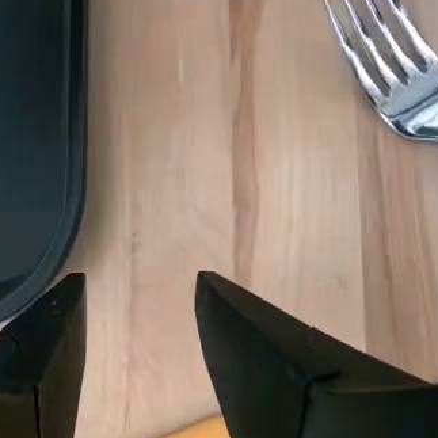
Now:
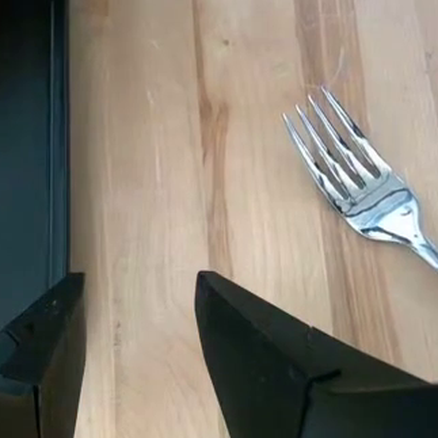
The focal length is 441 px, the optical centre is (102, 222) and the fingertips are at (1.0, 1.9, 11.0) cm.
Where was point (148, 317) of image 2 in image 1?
[167, 226]
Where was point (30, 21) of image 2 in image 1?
out of view
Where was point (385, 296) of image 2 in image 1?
[421, 200]
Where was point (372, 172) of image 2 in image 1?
[418, 65]
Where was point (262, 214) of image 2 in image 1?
[292, 116]
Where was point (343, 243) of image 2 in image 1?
[379, 144]
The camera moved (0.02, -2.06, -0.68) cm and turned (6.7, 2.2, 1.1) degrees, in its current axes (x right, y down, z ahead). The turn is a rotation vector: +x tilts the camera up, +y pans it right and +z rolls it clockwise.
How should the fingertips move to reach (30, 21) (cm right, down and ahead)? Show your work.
Match in image 1: out of view, so can't triangulate
Depth ~ 27.1 cm
Right of the camera ~ -4.5 cm
Down from the camera ~ -12.5 cm
From the fingertips = (right, down, depth) - fingertips = (-4.5, -12.5, 27.1) - (1.0, 1.9, 11.0) = (-5.5, -14.4, 16.1) cm
Between the fingers? no
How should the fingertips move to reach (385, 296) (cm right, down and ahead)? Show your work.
Match in image 1: (421, 200)
Lens distortion: small
With the camera's turn undone = (421, 200) rotated by (-6.7, -2.2, -1.1) degrees = (396, 246)
Disparity in y = 246 - 296 = -50 px
Pixels from centre = 246 - 222 = 24 px
Depth = (focal length * move down - pixels from centre * move ahead) / disparity = (441 * (-2.06) - 24 * (-0.68)) / (-50) = (-908.46 - (-16.32)) / (-50) = -892.14 / (-50) = 17.8 cm
Right of the camera ~ 11.6 cm
Down from the camera ~ 3.0 cm
From the fingertips = (right, down, depth) - fingertips = (11.6, 3.0, 17.8) - (1.0, 1.9, 11.0) = (10.6, 1.1, 6.8) cm
Between the fingers? no
